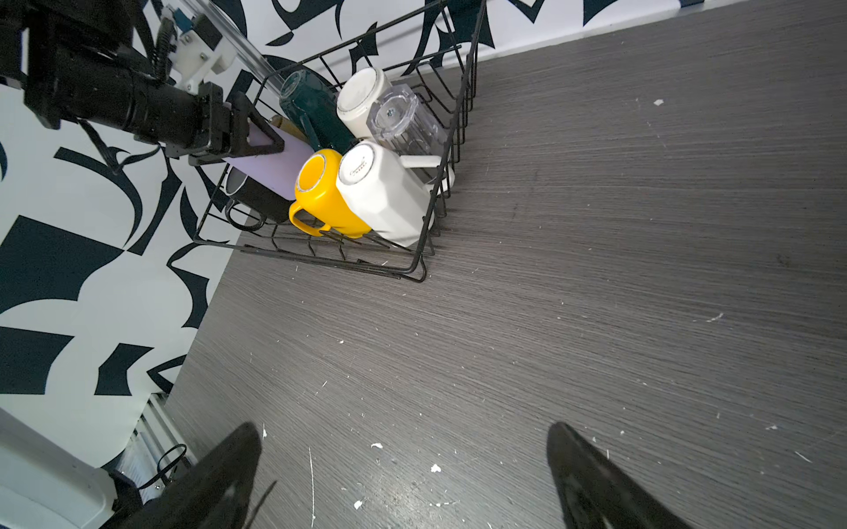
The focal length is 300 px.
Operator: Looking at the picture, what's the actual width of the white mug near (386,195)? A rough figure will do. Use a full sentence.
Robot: The real-world width of the white mug near (386,195) is close to 10 cm.
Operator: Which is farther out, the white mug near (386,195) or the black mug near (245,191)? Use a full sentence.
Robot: Between the white mug near (386,195) and the black mug near (245,191), the one lying at greater depth is the black mug.
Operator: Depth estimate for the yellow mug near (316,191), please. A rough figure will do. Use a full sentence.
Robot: The yellow mug near (316,191) sits 35 cm from the camera.
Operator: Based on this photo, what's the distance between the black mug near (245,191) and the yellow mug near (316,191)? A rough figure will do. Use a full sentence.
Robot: A string stretched from the black mug near (245,191) to the yellow mug near (316,191) would measure 18 cm.
